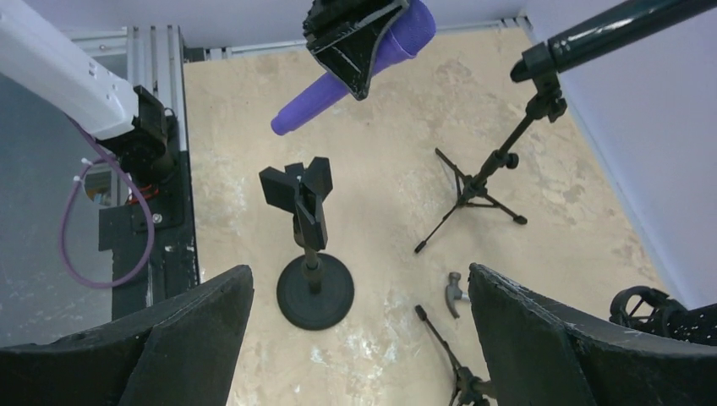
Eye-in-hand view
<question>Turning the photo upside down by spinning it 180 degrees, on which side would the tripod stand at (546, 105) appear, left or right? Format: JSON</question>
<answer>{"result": "left"}</answer>
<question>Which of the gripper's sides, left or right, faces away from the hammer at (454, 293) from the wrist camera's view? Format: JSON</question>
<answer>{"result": "left"}</answer>
